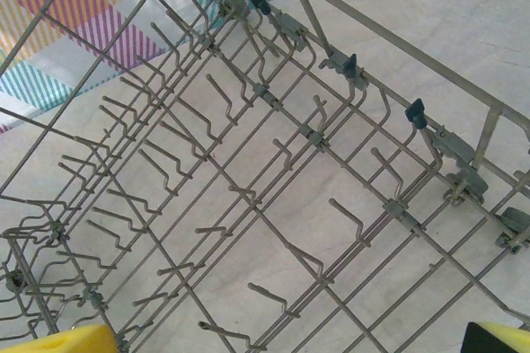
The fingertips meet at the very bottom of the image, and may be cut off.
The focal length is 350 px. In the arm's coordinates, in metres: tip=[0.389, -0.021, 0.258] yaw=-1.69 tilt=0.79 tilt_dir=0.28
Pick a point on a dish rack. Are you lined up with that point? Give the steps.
Dish rack: pixel (270, 198)
Spot straight below the gripper: (389, 311)
Offset right in the image ≈ -0.115 m
Offset up in the image ≈ 0.118 m
Image right, in the arm's axes = (cos(yaw), sin(yaw)) = (cos(-1.69), sin(-1.69)) = (-0.119, -0.993)
Image up, in the arm's axes = (-sin(yaw), cos(yaw)) = (0.993, -0.119)
Move = offset right × image right + offset up × image up = -0.115 × (-0.119, -0.993) + 0.118 × (0.993, -0.119) = (0.131, 0.100) m
Goal = tip + move = (0.389, -0.021) + (0.131, 0.100) = (0.520, 0.079) m
Distance to move = √(0.131² + 0.100²) = 0.165 m
Lined up (within 0.02 m)? 0.165 ≥ 0.02, so no
